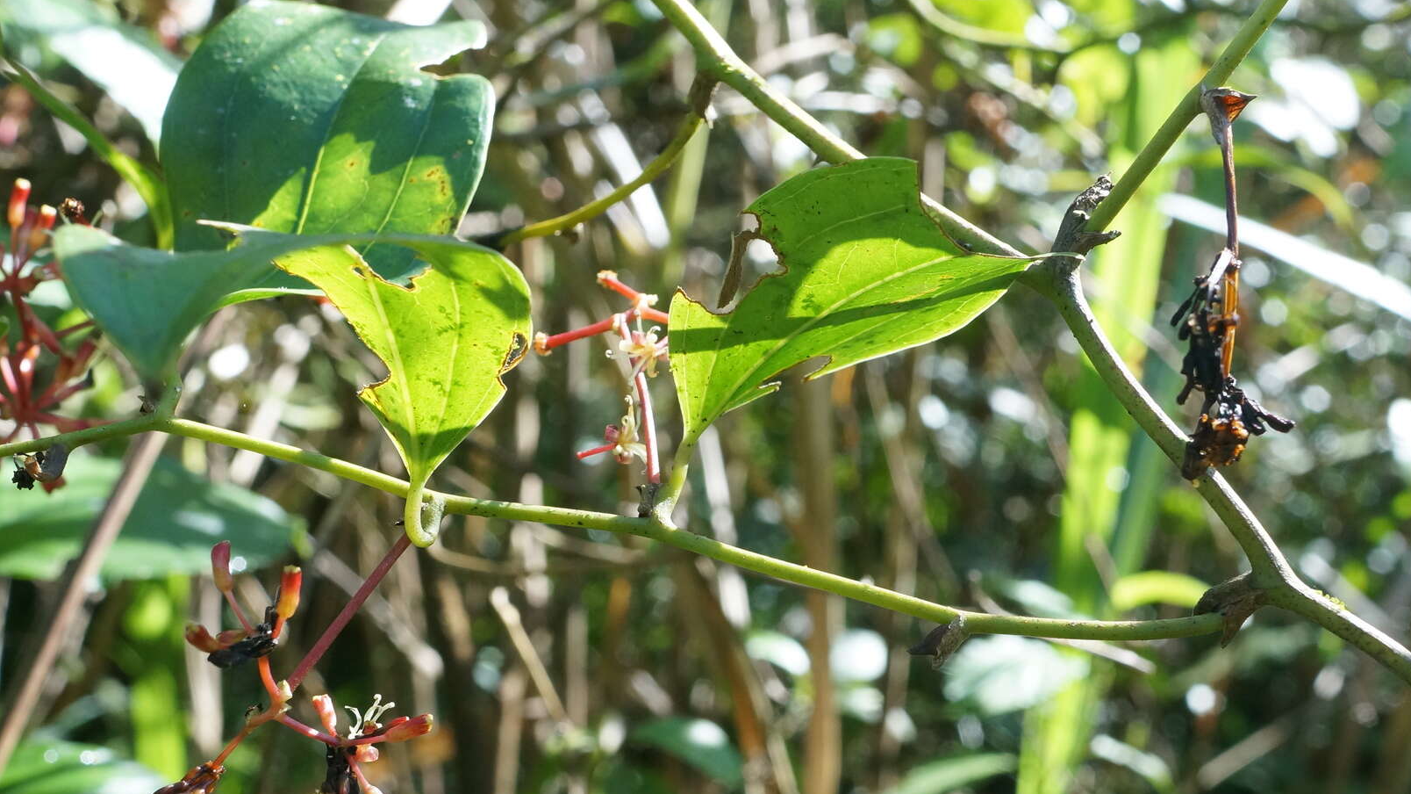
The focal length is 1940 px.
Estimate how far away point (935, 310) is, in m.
0.246
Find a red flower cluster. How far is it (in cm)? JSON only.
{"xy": [279, 706], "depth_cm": 24.7}
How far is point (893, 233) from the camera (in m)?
0.242
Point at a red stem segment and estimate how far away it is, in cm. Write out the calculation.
Location: (349, 611)
Opposite edges: (290, 685), (408, 536)
Size in the image = √((408 − 290)² + (685 − 536)²) = 190 px
Physical size ≈ 2.5 cm
Distance from the camera = focal length × physical size / size in the image = 1940 × 2.5 / 190 = 25.5 cm
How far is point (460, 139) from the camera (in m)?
0.265
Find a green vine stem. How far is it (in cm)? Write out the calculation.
Location: (723, 548)
Opposite edges: (162, 426), (1219, 627)
Size in the image = √((1219 − 162)² + (627 − 426)²) = 1076 px
Physical size ≈ 13.2 cm
Distance from the camera = focal length × physical size / size in the image = 1940 × 13.2 / 1076 = 23.8 cm
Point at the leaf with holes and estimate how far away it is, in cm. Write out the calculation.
Location: (833, 290)
Opposite edges: (674, 372), (944, 232)
Size in the image = √((944 − 674)² + (372 − 232)²) = 304 px
Physical size ≈ 3.9 cm
Distance from the camera = focal length × physical size / size in the image = 1940 × 3.9 / 304 = 24.9 cm
